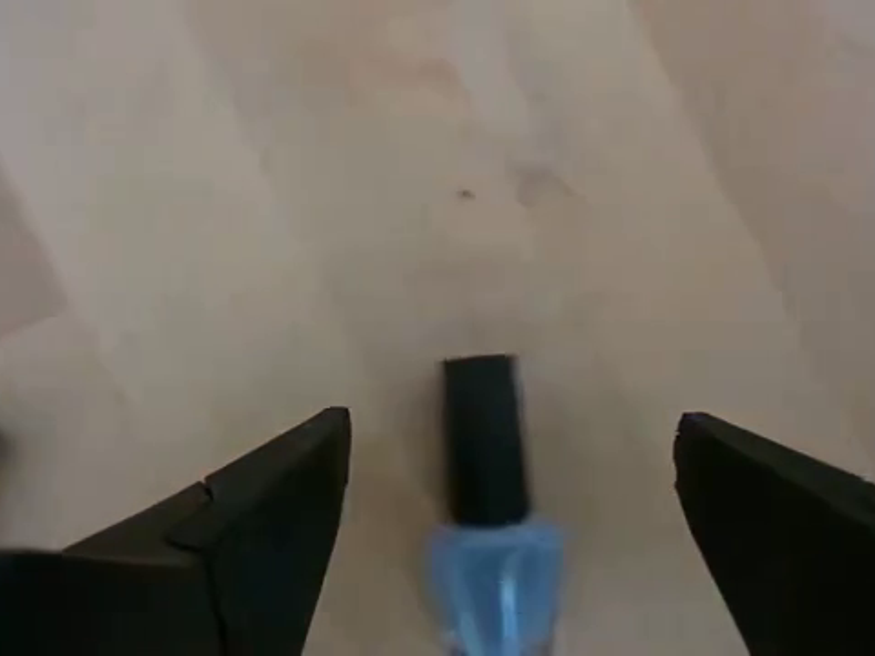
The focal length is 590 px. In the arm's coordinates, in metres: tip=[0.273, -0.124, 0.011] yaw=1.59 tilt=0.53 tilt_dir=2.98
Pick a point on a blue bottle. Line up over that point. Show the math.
Blue bottle: pixel (491, 529)
Going straight down, the gripper lands at: (499, 429)
Offset right in the image: about -0.002 m
Offset up in the image: about -0.019 m
Image right, in the arm's axes = (cos(yaw), sin(yaw)) = (cos(1.59), sin(1.59)) = (-0.019, 1.000)
Image up, in the arm's axes = (-sin(yaw), cos(yaw)) = (-1.000, -0.019)
Move = offset right * image right + offset up * image up = -0.002 * (-0.019, 1.000) + (-0.019) * (-1.000, -0.019) = (0.019, -0.002) m
Target = tip + move = (0.273, -0.124) + (0.019, -0.002) = (0.292, -0.126) m
Distance to move = sqrt(0.019^2 + (-0.002)^2) = 0.019 m
Lined up before moving (within 0.02 m)? 0.019 < 0.02, so yes
